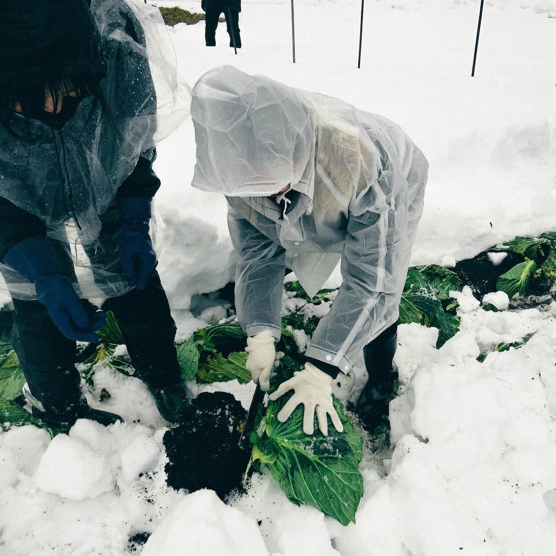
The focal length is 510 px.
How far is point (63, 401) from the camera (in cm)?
143.1
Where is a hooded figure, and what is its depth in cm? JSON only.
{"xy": [313, 226], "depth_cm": 135.3}
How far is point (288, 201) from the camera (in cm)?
122.1
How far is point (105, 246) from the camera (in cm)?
141.0
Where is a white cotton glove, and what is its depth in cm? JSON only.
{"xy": [310, 398], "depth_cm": 131.2}
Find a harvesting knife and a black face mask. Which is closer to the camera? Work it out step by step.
Harvesting knife: pixel (251, 417), depth ~ 141.6 cm
Black face mask: pixel (60, 115), depth ~ 107.8 cm
Compare the depths: 107.8 < 141.6
Closer to the camera: black face mask
